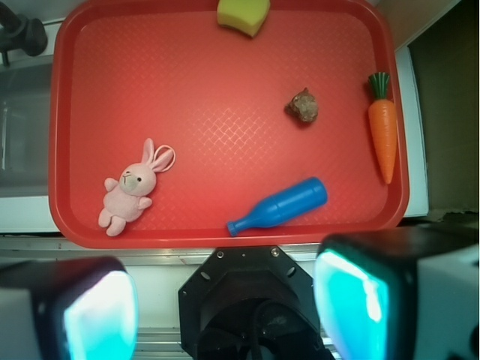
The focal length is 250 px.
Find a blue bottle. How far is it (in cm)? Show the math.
Position in the image: (279, 206)
Opposite edges: (229, 232), (325, 187)
Span in pixels = √((325 - 229)² + (232 - 187)²) = 106 px
Real span ≈ 10.8 cm
Distance = focal length · real span / span in pixels = 250 · 10.8 / 106 = 25.5 cm
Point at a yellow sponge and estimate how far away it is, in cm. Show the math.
Position in the image: (244, 15)
Opposite edges: (217, 19), (265, 19)
Span in pixels = 265 - 217 = 48 px
Real span ≈ 5.7 cm
Distance = focal length · real span / span in pixels = 250 · 5.7 / 48 = 29.7 cm
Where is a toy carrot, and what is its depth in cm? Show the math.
Position in the image: (382, 136)
Opposite edges: (382, 72), (382, 175)
Span in pixels = 175 - 72 = 103 px
Real span ≈ 11.9 cm
Distance = focal length · real span / span in pixels = 250 · 11.9 / 103 = 28.9 cm
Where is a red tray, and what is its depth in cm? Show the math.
Position in the image: (64, 135)
Opposite edges: (50, 124), (403, 124)
Span in pixels = 403 - 50 = 353 px
Real span ≈ 40.7 cm
Distance = focal length · real span / span in pixels = 250 · 40.7 / 353 = 28.8 cm
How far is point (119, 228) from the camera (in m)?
0.263
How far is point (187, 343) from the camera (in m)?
0.255
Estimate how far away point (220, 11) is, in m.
0.277
